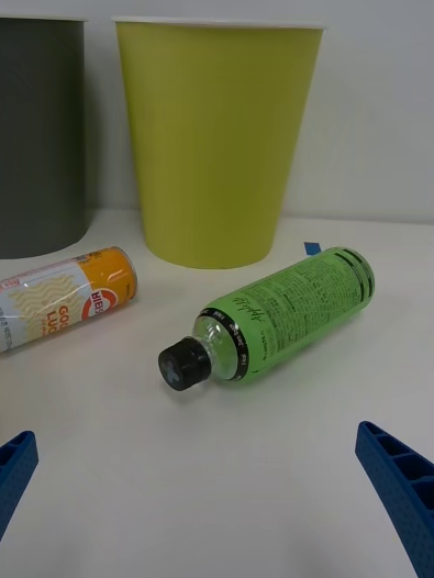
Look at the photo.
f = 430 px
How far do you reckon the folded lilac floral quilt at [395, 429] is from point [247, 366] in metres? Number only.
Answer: Not in frame.
How far back from the lens is point [32, 356] in metres? Number only.
Answer: 0.335
I'm trying to tell which is farther from the camera, the green bottle at [285, 314] or point [424, 268].
Answer: point [424, 268]
Distance of point [364, 207] relative to the can at [52, 300] in metres? Number only.
Answer: 0.464
